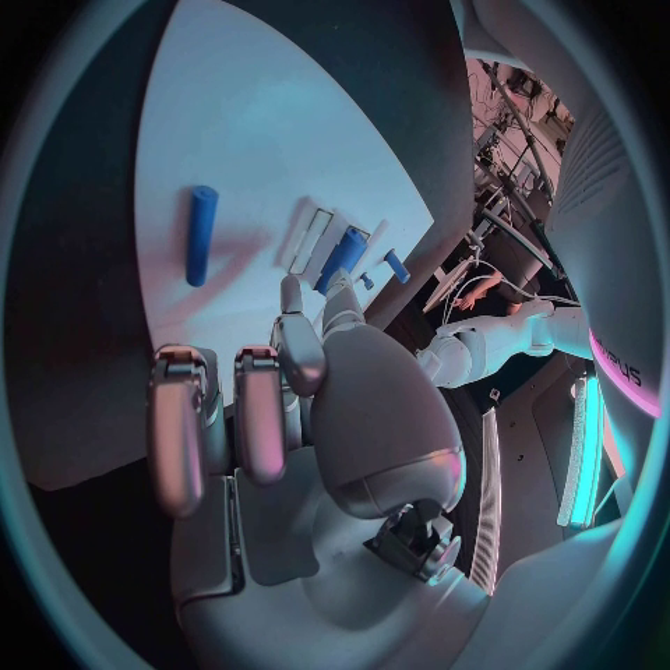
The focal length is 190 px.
Along the viewing direction, how far away is point (302,261)? I need it in mm. Leave out the unit.
Answer: 162
So how far away from us is point (430,215) in this picture? I need it in mm. Leave out the unit.
Answer: 278
Please identify which of the blue cylinder near (201,233) and point (249,307) is nearest the camera.
Answer: blue cylinder near (201,233)
What distance separates point (318,147) from the camera? I need it in mm. Leave out the unit.
Answer: 104
what is distance of point (254,272) to the camera
I need it in mm. Leave out the unit.
Answer: 150
Roughly how far is point (302,261) from the blue cylinder near (201,233) in the actual scene? I need it in mm. Leave out the unit.
Answer: 91
